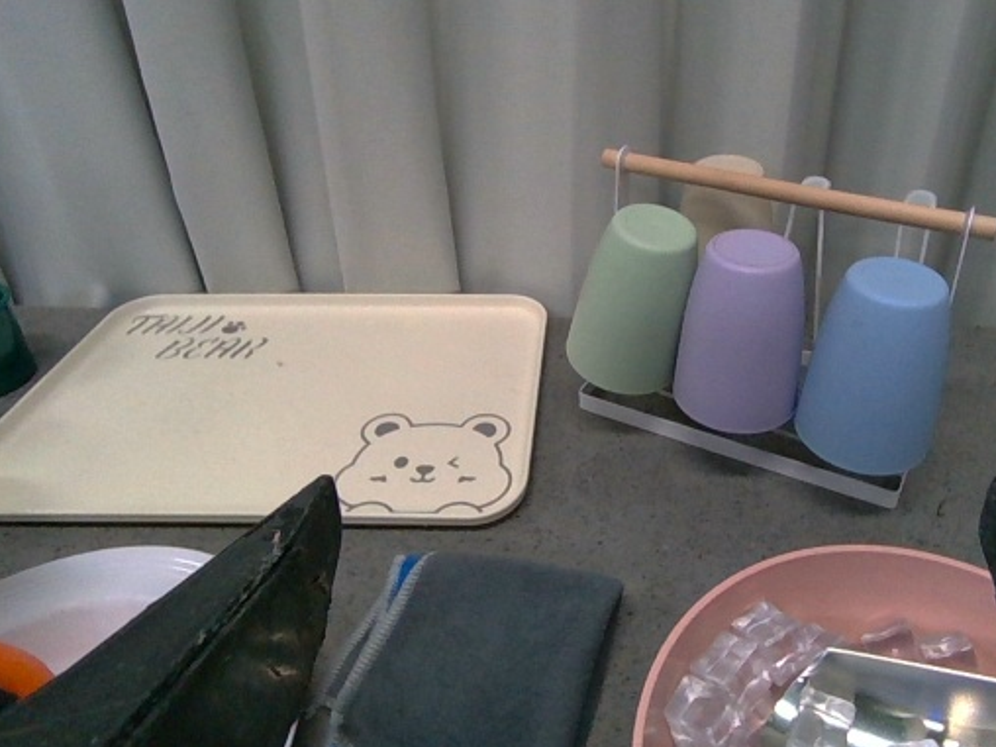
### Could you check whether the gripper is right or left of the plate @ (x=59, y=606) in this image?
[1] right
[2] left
[1] right

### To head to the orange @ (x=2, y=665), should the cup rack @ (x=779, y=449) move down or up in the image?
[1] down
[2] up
[1] down

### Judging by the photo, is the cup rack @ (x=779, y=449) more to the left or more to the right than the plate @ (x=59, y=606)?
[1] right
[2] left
[1] right

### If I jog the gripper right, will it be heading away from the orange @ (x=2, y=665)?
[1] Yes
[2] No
[1] Yes

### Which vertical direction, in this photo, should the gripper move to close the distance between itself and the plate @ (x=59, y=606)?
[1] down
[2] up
[1] down

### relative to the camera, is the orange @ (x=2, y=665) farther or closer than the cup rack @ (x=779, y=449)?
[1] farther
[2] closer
[2] closer

